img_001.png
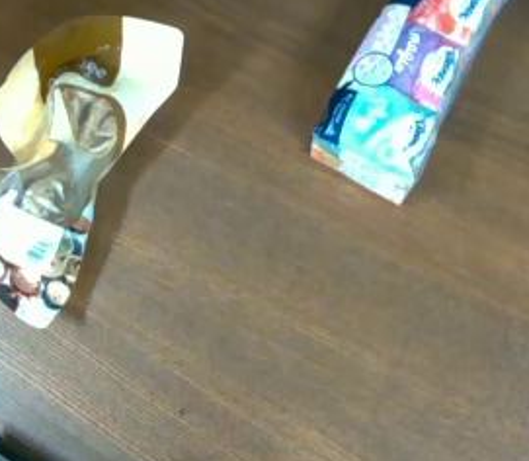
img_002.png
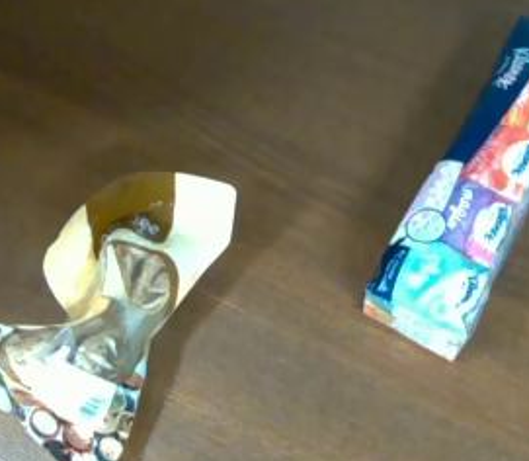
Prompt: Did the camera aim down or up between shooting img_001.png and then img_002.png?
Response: Up.

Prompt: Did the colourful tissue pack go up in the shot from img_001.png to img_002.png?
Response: No.

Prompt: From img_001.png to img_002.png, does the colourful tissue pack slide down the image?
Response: Yes.

